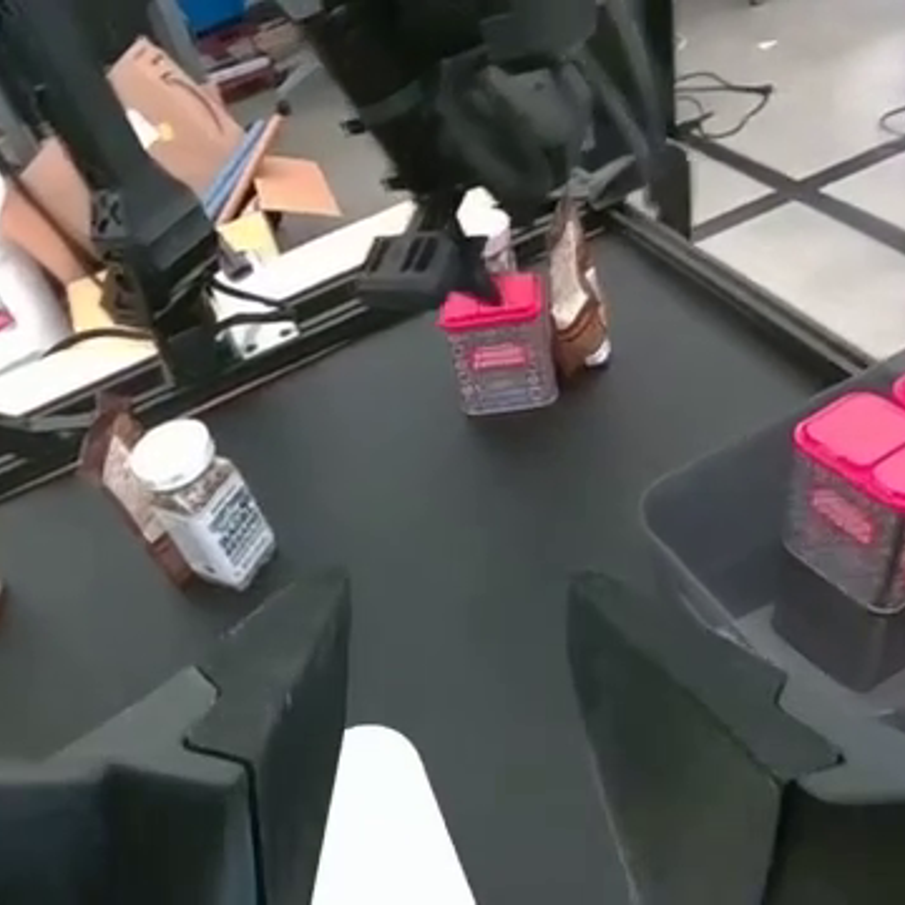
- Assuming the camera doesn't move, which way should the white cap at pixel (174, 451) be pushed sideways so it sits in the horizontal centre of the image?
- right
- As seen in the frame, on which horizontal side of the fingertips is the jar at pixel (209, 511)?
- left
